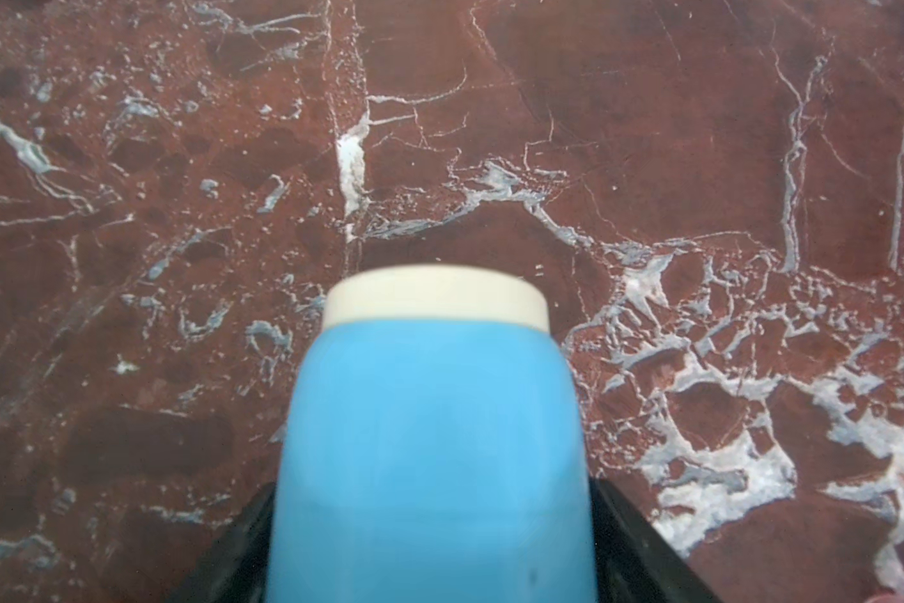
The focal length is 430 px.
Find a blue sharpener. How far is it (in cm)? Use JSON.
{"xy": [429, 456], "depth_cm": 6.4}
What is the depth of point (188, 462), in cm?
13.8
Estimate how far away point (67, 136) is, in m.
0.17
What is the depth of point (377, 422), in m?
0.07
